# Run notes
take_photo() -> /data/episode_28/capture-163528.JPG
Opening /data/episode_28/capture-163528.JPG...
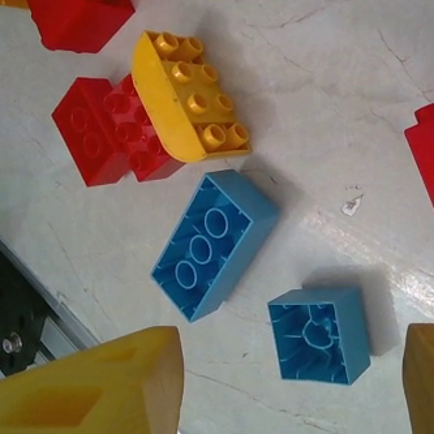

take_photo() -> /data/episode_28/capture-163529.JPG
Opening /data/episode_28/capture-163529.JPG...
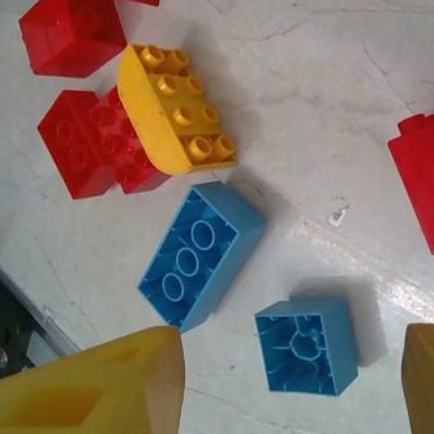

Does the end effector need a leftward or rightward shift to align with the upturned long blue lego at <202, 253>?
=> Left.
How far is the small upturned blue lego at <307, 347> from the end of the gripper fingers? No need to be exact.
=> 12cm.
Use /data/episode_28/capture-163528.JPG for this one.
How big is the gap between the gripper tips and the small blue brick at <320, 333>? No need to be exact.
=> 12cm.
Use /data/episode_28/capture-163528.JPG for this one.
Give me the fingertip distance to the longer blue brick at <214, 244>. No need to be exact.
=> 13cm.
